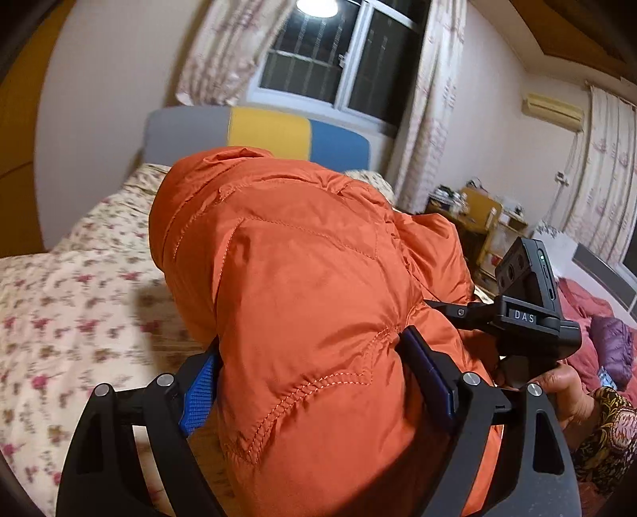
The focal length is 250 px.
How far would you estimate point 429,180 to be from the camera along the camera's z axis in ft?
4.872

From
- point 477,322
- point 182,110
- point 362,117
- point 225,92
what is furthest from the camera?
point 362,117

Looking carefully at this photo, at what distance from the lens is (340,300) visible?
0.300 feet

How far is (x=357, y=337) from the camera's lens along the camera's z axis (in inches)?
3.40

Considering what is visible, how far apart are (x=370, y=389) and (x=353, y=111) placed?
1689 millimetres

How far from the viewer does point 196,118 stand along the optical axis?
830mm

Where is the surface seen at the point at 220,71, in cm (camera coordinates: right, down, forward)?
(-46.2, -92.6, 82.1)

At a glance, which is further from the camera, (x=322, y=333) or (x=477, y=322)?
(x=477, y=322)

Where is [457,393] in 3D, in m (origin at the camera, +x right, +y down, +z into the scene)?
(0.045, 0.041, 0.063)

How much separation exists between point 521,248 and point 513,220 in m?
2.509

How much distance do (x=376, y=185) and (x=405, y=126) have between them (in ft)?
1.900

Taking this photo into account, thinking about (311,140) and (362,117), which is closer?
(311,140)

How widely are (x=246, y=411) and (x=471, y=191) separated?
2.393 metres

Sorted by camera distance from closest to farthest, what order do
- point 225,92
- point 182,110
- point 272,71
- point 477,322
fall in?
point 477,322 < point 182,110 < point 225,92 < point 272,71

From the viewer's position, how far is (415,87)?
1162 mm

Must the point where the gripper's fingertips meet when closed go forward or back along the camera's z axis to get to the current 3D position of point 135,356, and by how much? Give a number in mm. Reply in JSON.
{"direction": "forward", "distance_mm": 78}

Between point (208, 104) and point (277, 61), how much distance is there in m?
0.640

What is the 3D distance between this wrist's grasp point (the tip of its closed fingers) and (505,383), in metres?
0.160

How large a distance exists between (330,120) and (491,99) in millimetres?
1749

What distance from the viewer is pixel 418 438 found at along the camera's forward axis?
65mm

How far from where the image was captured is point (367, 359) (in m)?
0.083

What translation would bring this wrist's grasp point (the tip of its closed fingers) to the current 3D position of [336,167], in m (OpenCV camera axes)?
(0.090, -0.537, 1.041)

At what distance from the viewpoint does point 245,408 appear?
0.230ft

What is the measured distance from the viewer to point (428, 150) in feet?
4.323

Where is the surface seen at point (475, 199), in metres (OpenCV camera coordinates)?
(1.388, -0.595, 1.799)

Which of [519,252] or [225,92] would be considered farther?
[225,92]

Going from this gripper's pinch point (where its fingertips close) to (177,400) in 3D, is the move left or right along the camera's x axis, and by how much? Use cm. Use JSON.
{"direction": "left", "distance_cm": 4.5}
